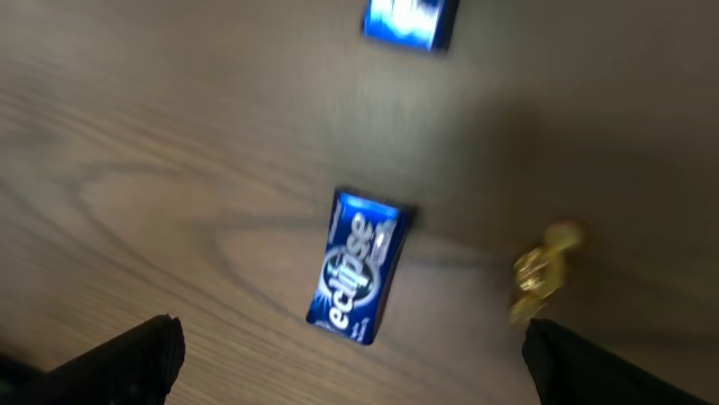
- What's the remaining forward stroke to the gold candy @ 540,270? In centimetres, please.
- 6.5cm
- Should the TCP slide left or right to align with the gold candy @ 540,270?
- Right
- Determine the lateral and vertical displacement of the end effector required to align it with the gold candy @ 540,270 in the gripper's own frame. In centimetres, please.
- Right by 8.4cm; down by 3.4cm
